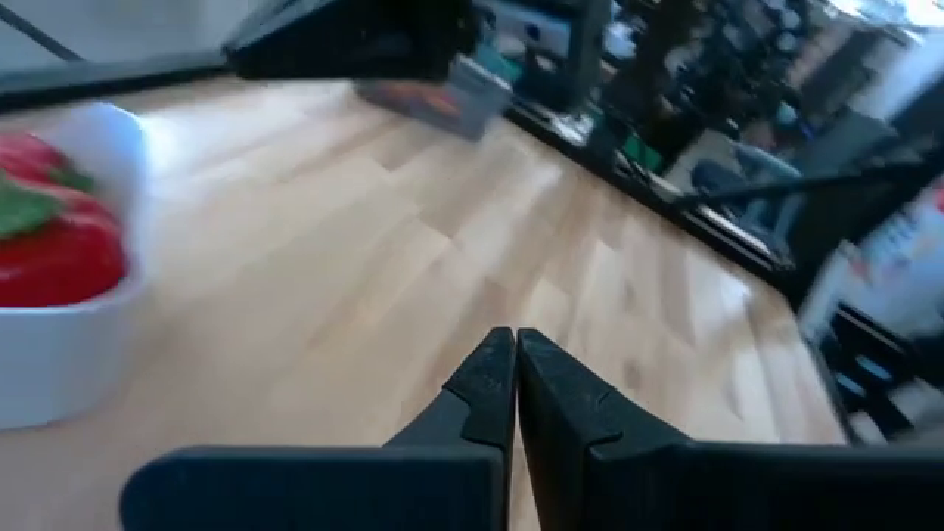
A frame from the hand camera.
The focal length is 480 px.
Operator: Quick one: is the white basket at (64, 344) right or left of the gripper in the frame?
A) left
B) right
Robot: A)
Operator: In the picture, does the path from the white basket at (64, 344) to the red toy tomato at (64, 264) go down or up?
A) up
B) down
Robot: A)
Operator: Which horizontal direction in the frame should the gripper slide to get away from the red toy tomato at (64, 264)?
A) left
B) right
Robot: B)
